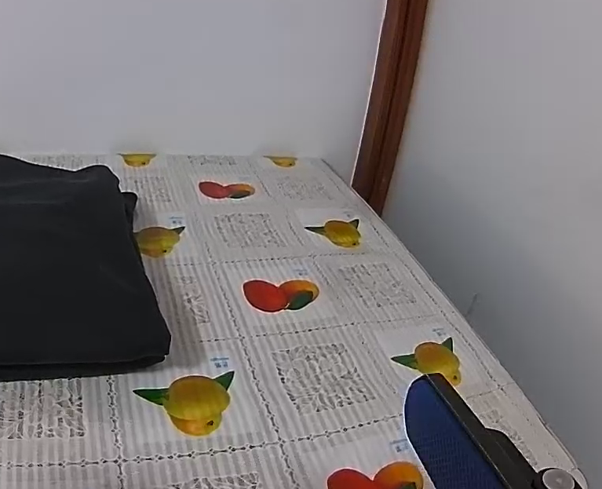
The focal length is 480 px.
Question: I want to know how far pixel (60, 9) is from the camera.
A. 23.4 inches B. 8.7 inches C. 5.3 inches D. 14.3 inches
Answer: A

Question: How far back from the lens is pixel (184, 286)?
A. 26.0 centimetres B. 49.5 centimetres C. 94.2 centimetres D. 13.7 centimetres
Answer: B

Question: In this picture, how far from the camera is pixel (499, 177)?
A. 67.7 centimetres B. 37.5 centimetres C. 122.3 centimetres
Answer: A

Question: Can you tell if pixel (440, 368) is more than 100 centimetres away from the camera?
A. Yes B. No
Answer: B

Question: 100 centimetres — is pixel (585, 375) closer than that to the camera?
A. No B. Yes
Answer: B

